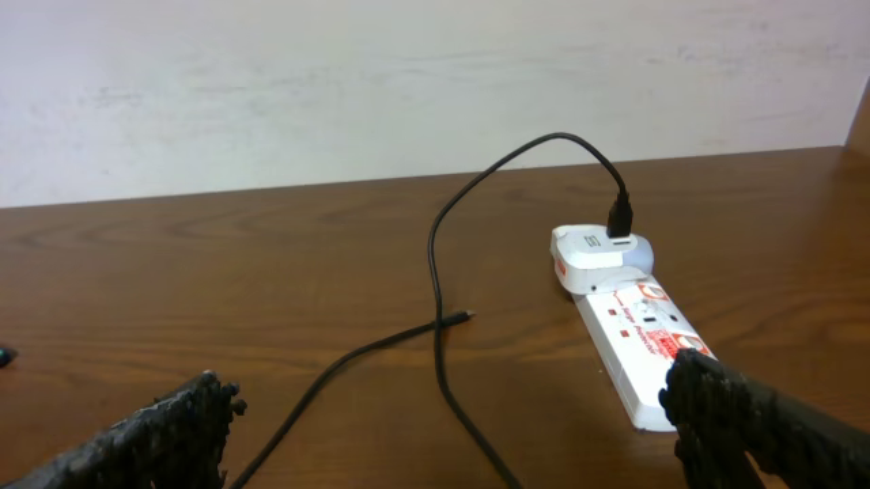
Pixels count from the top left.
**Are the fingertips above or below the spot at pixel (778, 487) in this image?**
Above.

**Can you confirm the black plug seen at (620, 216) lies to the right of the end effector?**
Yes.

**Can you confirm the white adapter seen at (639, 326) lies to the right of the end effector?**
Yes.

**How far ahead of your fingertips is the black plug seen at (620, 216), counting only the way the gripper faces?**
9.5 in.

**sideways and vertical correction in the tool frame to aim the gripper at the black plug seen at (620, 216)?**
5.6 in to the right, 1.9 in down.

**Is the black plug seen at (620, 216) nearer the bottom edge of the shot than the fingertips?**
No.

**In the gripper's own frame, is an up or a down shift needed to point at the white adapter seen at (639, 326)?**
Down.

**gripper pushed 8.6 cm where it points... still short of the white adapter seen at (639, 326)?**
Yes.

